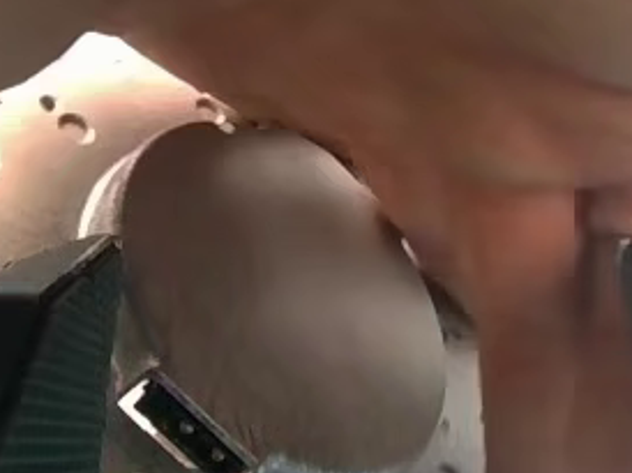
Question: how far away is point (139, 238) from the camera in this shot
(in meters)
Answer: I'd say 0.111 m.

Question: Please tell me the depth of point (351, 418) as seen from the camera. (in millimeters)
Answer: I'd say 113 mm.

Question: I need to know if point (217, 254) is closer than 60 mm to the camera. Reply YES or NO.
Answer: NO.

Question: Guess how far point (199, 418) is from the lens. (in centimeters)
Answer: Close to 10.5 cm.

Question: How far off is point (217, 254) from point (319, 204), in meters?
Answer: 0.018 m or so.

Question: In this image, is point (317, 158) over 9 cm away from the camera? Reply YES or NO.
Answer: YES.

